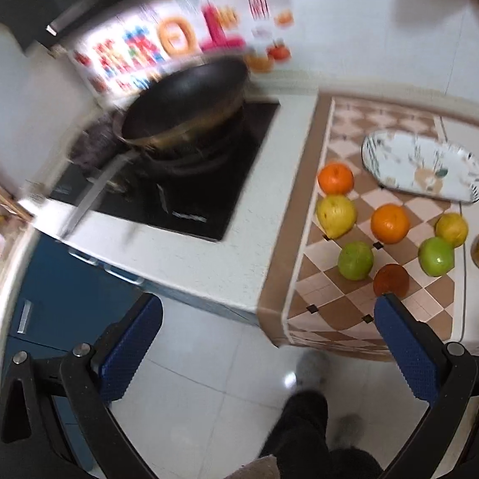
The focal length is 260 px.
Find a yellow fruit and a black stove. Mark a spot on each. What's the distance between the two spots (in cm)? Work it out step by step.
Yellow fruit: at (336, 213), depth ≈ 37.3 cm
Black stove: at (192, 205), depth ≈ 48.4 cm
Gap in the image plane ≈ 24.9 cm
Depth gap = 48.4 - 37.3 = 11.1 cm
Total distance = √(gap in the image plane² + depth gap²) = √(24.9² + 11.1²) = 27.3 cm
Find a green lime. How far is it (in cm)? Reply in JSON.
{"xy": [355, 260], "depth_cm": 33.4}
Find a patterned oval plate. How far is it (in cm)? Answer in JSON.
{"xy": [406, 162], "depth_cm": 45.2}
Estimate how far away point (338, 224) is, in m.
0.37
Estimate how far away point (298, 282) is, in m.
0.38
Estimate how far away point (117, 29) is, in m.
0.53
